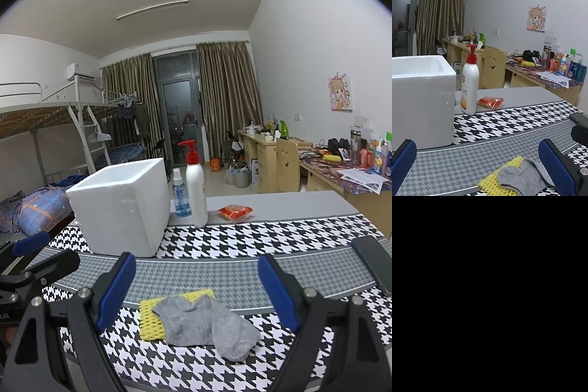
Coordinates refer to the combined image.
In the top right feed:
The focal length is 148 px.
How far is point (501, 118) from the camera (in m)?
0.43
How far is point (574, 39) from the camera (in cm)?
106.3
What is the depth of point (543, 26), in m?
1.36
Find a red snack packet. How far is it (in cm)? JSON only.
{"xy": [491, 102], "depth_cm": 47.2}
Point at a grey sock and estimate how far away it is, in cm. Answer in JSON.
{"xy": [526, 179], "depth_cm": 22.0}
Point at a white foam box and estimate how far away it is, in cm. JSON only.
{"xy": [409, 102], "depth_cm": 23.0}
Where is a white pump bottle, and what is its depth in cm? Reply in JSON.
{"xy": [470, 86], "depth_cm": 39.3}
